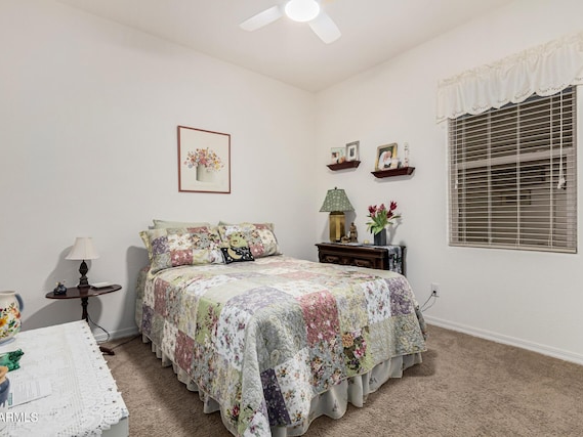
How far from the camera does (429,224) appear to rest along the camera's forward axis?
3205 mm

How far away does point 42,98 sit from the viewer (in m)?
2.53

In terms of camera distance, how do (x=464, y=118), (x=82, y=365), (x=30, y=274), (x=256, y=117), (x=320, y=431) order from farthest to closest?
(x=256, y=117)
(x=464, y=118)
(x=30, y=274)
(x=320, y=431)
(x=82, y=365)

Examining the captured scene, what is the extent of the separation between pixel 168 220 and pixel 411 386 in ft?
8.34

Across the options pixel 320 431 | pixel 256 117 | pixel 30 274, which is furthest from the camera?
pixel 256 117

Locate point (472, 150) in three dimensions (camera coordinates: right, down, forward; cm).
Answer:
(172, -64, 295)

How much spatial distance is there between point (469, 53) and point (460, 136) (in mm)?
742

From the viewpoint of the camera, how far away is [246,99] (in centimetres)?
377

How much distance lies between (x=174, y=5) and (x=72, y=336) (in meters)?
2.60

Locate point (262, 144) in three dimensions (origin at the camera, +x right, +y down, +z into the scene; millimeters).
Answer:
(-359, -928, 3937)

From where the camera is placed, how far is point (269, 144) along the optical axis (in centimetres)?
401

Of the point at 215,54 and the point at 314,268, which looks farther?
the point at 215,54

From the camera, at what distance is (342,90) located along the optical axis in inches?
162

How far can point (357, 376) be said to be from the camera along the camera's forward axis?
1785 mm

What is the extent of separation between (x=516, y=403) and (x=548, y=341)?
970mm

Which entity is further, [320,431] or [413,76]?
[413,76]

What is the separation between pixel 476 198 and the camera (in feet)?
9.65

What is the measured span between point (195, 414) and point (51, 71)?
2.82m

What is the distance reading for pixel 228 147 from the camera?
3.60 metres

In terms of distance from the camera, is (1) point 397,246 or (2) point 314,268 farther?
(1) point 397,246

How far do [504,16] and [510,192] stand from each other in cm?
149

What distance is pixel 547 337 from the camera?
246cm

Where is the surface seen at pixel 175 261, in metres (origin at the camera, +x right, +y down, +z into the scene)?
(-0.96, 0.36, 2.61)
